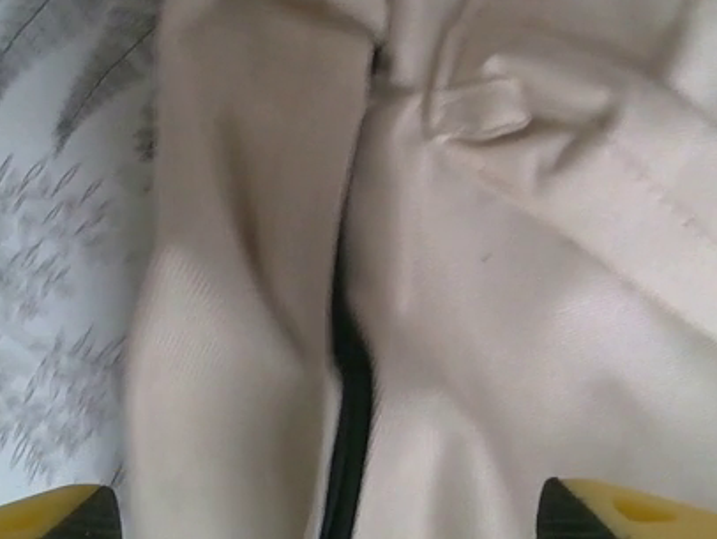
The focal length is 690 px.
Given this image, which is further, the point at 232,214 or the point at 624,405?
the point at 624,405

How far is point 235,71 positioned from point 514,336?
10.0 cm

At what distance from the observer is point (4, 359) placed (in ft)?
0.552

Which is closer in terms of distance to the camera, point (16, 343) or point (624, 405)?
point (16, 343)

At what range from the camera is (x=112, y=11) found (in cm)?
17.2

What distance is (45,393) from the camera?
0.174 m

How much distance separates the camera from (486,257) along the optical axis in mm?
188

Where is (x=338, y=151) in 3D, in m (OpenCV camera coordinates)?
(-0.005, -0.028, 0.160)

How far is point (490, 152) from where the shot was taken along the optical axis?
0.184 meters

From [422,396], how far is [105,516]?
9.5 centimetres

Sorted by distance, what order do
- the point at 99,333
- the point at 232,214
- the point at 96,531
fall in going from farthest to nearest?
the point at 99,333
the point at 232,214
the point at 96,531

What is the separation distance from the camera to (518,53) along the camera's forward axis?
18.2cm

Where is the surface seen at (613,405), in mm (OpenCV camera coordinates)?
(72, 38, 199)

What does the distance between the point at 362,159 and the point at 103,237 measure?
7.1cm

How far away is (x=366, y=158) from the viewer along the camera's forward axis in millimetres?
173

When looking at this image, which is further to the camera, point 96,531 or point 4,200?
point 4,200

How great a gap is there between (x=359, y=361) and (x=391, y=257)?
0.027 m

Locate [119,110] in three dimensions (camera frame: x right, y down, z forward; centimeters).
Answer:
(-6.3, -4.1, 17.5)

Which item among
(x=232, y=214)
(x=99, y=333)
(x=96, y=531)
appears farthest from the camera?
(x=99, y=333)

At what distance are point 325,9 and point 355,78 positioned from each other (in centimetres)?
2.3

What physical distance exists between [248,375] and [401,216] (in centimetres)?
5.6

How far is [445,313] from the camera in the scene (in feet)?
0.597

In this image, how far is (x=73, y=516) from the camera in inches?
3.06
